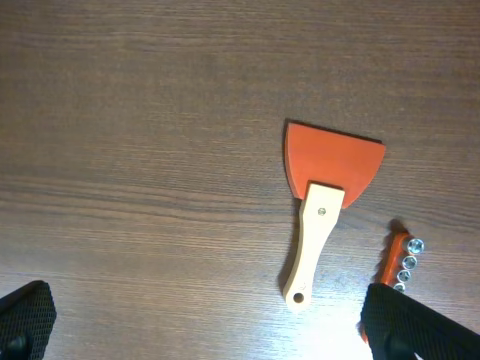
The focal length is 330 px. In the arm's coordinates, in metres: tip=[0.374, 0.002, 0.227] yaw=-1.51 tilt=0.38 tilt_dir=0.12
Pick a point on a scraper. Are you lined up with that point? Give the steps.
Scraper: pixel (324, 200)
Where the gripper would land: (211, 202)
Gap right in the image ≈ 0.109 m
Gap up in the image ≈ 0.005 m
Image right, in the arm's axes = (cos(yaw), sin(yaw)) = (cos(-1.51), sin(-1.51)) = (0.061, -0.998)
Image up, in the arm's axes = (-sin(yaw), cos(yaw)) = (0.998, 0.061)
Move = gap right × image right + gap up × image up = 0.109 × (0.061, -0.998) + 0.005 × (0.998, 0.061) = (0.012, -0.108) m
New position = tip + move = (0.374, 0.002) + (0.012, -0.108) = (0.386, -0.106) m
Length of the move = √(0.012² + (-0.108)²) = 0.109 m
Lined up (within 0.02 m)? 0.109 ≥ 0.02, so no
